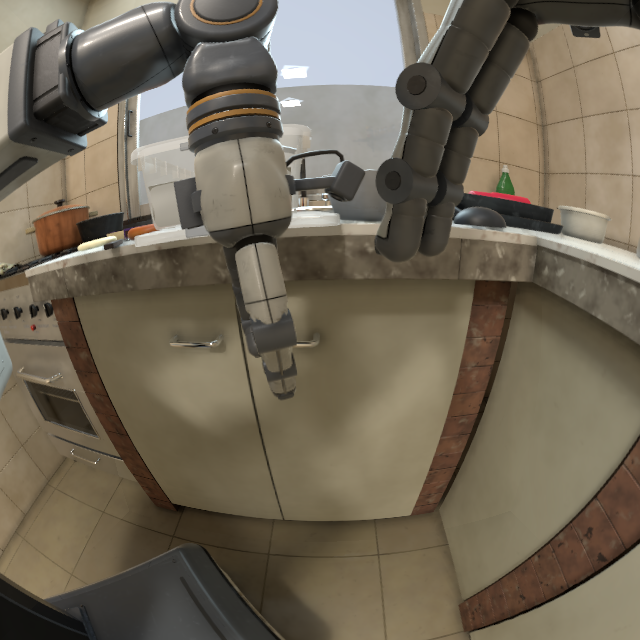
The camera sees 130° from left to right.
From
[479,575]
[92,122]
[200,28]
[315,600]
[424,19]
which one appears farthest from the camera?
[424,19]

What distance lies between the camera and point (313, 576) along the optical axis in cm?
57.4

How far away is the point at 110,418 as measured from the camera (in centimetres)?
57.2

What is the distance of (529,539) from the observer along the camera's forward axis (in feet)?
0.965

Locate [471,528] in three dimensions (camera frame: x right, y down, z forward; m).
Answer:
(0.386, 0.531, 0.507)

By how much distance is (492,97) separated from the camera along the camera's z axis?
2.55 inches

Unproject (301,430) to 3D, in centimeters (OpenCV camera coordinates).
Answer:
(-3.8, 22.4, 54.3)

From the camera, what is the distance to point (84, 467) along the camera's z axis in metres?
0.832

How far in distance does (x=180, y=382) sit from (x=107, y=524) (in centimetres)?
80.0

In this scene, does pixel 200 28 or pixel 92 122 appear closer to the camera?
pixel 200 28

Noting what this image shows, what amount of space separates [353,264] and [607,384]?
385 millimetres

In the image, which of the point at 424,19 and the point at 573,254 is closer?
the point at 573,254

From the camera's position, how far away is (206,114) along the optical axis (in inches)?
4.57

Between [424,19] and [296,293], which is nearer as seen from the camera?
[296,293]

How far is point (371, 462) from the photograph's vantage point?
0.582m

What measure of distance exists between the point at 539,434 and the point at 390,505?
0.489 m

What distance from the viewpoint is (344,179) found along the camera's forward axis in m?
0.171

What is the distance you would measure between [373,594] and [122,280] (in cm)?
95.3

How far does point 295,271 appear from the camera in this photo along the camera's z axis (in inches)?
14.40

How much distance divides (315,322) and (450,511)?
2.377 feet

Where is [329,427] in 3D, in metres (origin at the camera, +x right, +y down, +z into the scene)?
(0.019, 0.215, 0.537)

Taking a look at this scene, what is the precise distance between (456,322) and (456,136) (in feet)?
1.353

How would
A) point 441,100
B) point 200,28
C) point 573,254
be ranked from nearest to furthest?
point 441,100 < point 200,28 < point 573,254
